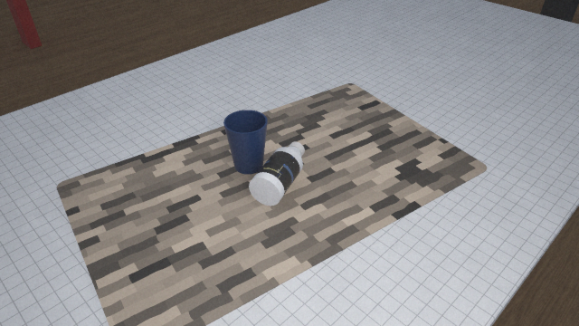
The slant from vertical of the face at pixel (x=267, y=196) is 0 degrees.
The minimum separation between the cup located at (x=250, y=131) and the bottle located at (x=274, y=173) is 0.7 inches.
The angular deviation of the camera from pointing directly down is 52 degrees.
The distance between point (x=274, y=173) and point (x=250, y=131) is 5.1 inches.
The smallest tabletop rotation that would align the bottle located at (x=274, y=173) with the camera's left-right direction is 65 degrees.
